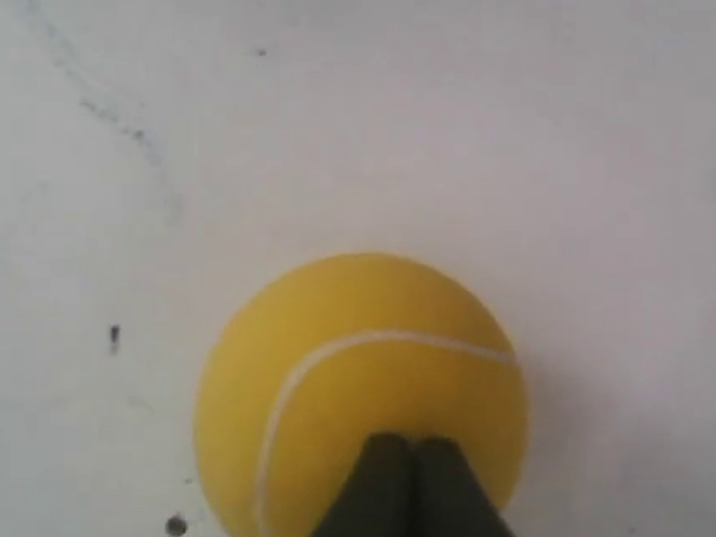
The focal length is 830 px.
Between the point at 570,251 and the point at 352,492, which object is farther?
the point at 570,251

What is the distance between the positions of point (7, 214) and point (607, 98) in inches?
4.91

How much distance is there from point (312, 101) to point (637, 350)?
0.086 m

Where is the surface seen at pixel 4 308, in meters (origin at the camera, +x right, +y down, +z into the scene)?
(-0.071, 0.008, 0.175)

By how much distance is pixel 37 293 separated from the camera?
0.174 meters

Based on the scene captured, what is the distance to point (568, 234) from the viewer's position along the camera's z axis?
0.564 feet

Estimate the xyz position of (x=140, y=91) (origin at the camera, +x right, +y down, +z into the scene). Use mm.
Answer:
(-44, -36, 173)

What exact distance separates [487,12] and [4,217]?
0.107 meters

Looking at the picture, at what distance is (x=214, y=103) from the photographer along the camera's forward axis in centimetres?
17.2

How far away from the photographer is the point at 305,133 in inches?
6.78

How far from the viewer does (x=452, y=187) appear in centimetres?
17.2

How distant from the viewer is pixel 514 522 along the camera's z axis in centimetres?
17.4

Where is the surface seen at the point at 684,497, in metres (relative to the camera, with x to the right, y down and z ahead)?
(0.070, 0.049, 0.174)

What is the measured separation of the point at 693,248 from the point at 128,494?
0.128 meters

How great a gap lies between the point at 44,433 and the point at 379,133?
92 millimetres

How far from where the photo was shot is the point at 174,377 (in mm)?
174

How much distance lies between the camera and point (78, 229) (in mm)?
174

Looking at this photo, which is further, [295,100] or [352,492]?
[295,100]

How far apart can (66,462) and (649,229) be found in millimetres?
130

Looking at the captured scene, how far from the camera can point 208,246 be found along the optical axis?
0.569 feet
